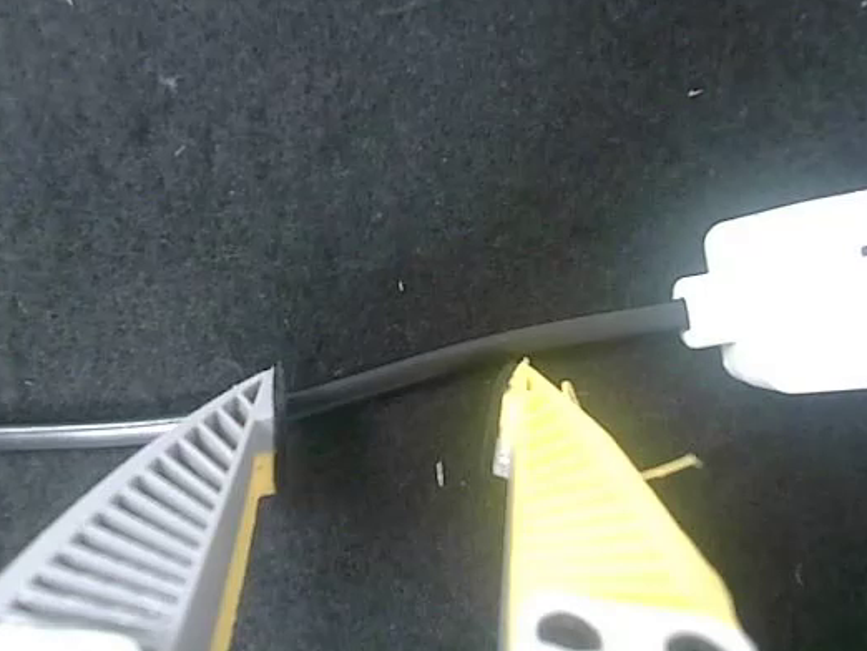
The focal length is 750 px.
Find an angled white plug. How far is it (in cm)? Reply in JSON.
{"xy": [799, 298], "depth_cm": 11.4}
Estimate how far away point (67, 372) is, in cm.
13.4
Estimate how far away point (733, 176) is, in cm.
13.4
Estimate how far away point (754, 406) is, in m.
0.133
